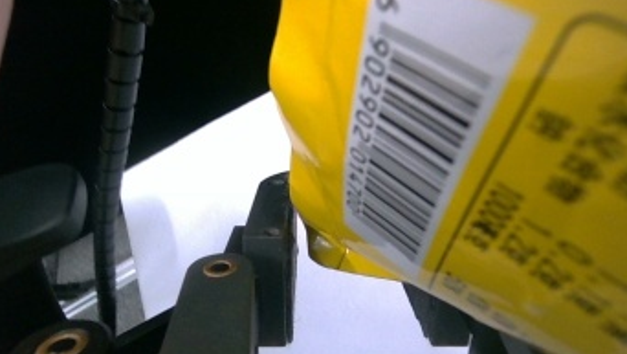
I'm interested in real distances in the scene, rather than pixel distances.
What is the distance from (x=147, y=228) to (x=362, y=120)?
11.73 inches

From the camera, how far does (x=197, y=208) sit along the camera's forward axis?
315mm

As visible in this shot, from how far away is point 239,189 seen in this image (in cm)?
31.5

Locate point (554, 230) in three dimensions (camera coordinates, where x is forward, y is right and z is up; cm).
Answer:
(4.5, 2.8, -0.6)

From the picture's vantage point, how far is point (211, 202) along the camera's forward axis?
31.4 centimetres

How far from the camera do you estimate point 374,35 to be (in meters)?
0.049

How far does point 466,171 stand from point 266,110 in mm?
340

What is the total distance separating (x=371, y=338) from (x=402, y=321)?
0.019 m

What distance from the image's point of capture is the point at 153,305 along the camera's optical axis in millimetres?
262

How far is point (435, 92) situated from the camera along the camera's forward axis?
0.154ft

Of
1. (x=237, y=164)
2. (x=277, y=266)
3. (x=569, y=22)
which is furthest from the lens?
(x=237, y=164)

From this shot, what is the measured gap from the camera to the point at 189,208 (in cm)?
31.8

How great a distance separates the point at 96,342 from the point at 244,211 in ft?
0.774

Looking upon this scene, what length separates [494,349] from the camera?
7.4cm

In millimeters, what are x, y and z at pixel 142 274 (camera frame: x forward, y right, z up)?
(284, -123, -70)

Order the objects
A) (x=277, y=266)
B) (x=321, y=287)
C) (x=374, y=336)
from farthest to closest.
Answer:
(x=321, y=287), (x=374, y=336), (x=277, y=266)

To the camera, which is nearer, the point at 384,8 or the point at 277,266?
the point at 384,8

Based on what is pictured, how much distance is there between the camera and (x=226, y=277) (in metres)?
0.073

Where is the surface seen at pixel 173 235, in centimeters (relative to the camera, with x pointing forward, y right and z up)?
(30.2, -10.6, -4.5)

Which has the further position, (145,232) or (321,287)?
(145,232)

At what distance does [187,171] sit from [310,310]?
0.600 ft

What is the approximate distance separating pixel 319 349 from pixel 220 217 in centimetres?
13.1
